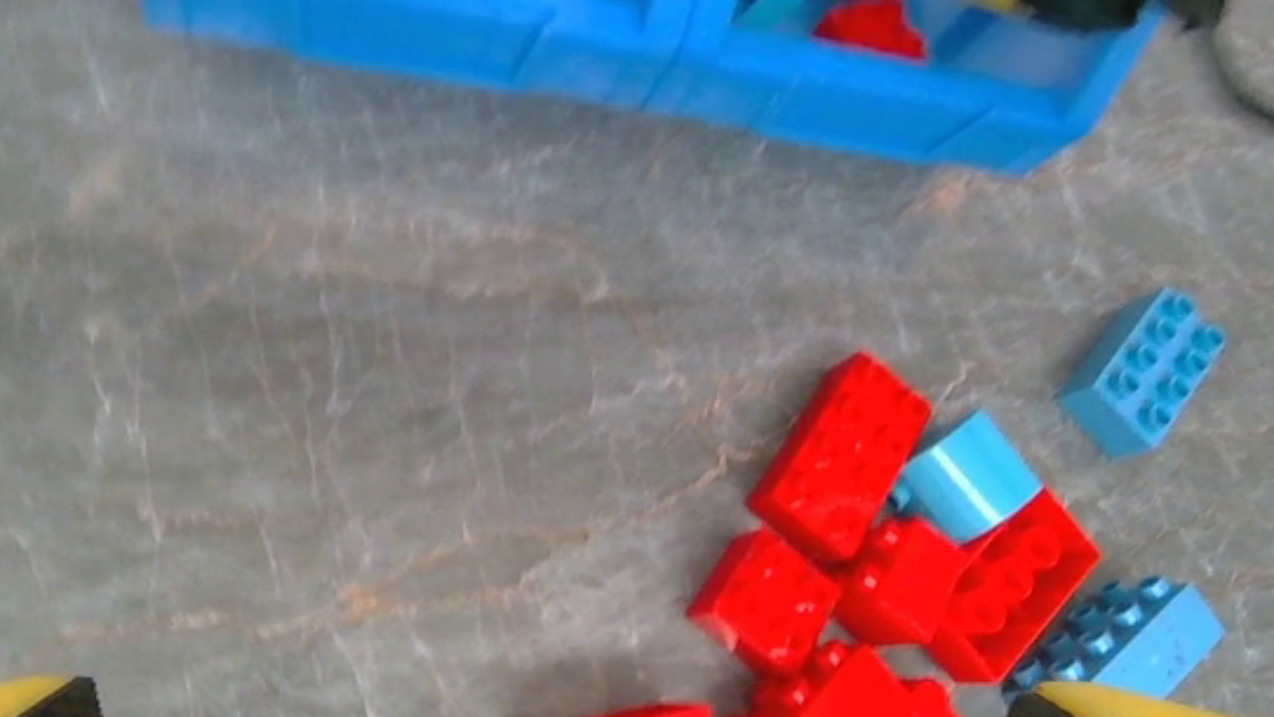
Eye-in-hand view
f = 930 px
Dragging the mouse pointer from the small red studded plastic brick at (823, 487) to the light-blue brick at (1136, 379) in this image, which way would it move, left or right?
Right
Which vertical edge of the picture, right or left, is nearest to the light-blue brick at (1136, 379)?
Right
